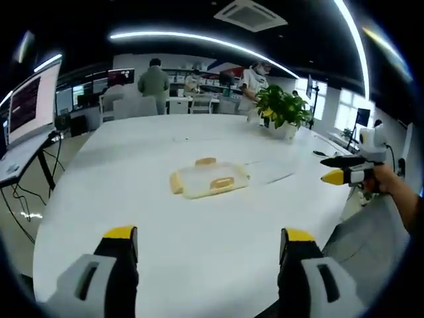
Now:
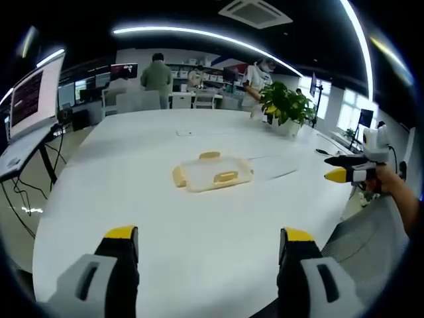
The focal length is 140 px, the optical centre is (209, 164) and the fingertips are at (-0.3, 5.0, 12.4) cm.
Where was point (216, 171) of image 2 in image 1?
[213, 177]
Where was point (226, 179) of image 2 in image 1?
[223, 185]
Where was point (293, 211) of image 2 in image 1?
[290, 214]
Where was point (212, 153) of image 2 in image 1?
[207, 159]
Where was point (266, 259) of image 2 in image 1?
[266, 262]
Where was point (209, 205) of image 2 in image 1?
[206, 211]
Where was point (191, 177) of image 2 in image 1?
[187, 184]
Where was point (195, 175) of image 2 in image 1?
[191, 181]
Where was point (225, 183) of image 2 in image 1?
[221, 189]
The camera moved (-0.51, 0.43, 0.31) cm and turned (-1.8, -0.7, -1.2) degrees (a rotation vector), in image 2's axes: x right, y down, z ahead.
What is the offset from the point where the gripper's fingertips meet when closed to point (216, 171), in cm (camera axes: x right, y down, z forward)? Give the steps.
In image 1: (213, 177)
Lens distortion: small
Without the rotation = (213, 177) rotated by (1.8, 0.7, 1.2) degrees = (214, 173)
Disparity in x = 214 - 216 = -2 px, too small to triangulate
Estimated depth ~ 35.0 cm
Right of the camera = (x - centre x) * depth / focal length = (216 - 209) * 35.0 / 140 = 1.8 cm
Down from the camera = (y - centre y) * depth / focal length = (171 - 164) * 35.0 / 140 = 1.8 cm
From the fingertips = (right, down, depth) - fingertips = (1.8, 1.8, 35.0) - (-0.3, 5.0, 12.4) = (2.1, -3.2, 22.6) cm
Would closing now pinch that exact spot? no
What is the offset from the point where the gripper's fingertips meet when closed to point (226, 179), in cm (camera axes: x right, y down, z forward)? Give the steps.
In image 1: (223, 185)
Lens distortion: small
Without the rotation = (223, 185) rotated by (1.8, 0.7, 1.2) degrees = (224, 181)
Disparity in x = 224 - 226 = -2 px, too small to triangulate
Estimated depth ~ 30.6 cm
Right of the camera ~ 3.7 cm
Down from the camera ~ 3.5 cm
From the fingertips = (right, down, depth) - fingertips = (3.7, 3.5, 30.6) - (-0.3, 5.0, 12.4) = (4.0, -1.5, 18.2) cm
Would closing now pinch that exact spot? no
